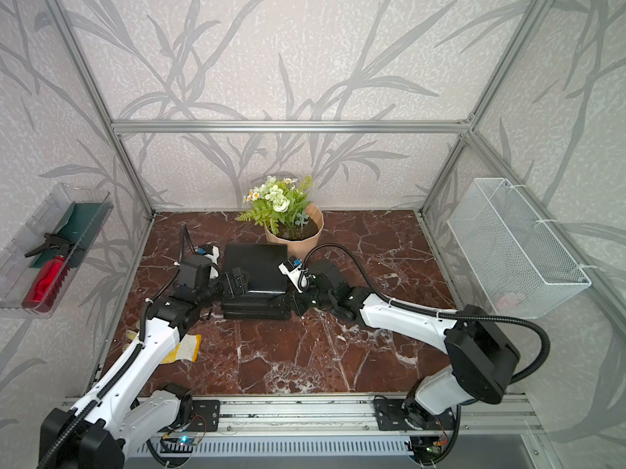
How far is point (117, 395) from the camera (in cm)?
42.7
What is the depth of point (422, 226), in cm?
120.6
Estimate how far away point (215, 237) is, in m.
1.14
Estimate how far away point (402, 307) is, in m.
0.56
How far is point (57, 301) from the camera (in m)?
0.60
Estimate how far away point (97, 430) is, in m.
0.39
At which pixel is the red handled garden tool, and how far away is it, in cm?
(42, 294), 56.7 cm
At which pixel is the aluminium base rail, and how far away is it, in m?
(236, 432), 0.730 m
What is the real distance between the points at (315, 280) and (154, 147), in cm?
76.5
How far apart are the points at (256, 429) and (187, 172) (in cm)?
89.1
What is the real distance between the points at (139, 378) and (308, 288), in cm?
42.4
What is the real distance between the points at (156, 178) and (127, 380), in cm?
86.7
